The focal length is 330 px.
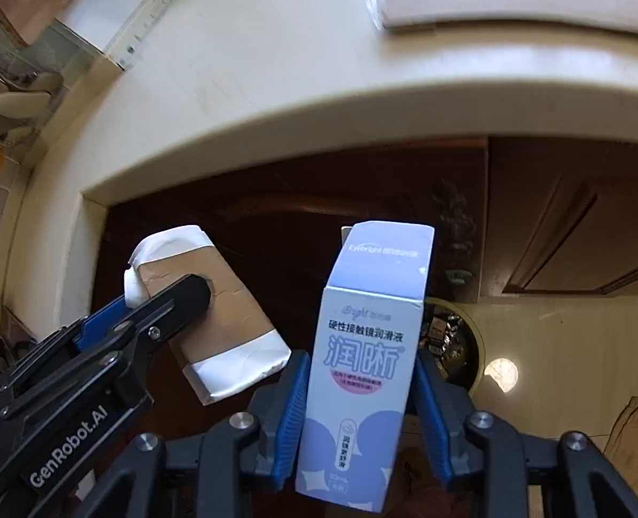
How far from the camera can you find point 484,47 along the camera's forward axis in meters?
0.108

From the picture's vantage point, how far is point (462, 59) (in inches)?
4.39

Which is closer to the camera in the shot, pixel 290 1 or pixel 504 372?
pixel 290 1

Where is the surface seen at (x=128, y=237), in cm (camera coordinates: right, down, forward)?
(-21.8, -2.5, 32.9)

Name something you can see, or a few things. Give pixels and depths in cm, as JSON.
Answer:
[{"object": "trash bin", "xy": [452, 338], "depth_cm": 71.9}, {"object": "wrapper", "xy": [214, 316], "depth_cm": 14.6}]

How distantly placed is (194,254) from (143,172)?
111 mm

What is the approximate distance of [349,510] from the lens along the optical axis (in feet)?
2.449

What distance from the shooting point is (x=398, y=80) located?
122mm

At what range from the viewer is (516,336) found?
69.0cm

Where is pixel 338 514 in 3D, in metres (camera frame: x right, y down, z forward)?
(0.032, 0.748, 0.755)

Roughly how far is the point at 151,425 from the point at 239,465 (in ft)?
1.216

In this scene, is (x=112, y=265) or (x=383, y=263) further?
(x=112, y=265)

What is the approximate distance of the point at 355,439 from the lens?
9.8 cm

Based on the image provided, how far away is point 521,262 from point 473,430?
41.0 cm

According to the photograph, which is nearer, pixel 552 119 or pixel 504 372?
pixel 552 119

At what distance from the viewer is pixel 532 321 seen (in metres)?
0.679

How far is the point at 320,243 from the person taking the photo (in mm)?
402

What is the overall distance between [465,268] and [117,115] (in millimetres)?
438
